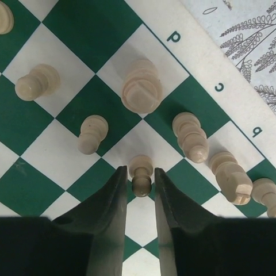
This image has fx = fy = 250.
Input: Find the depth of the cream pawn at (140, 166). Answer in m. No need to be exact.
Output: roughly 0.15 m
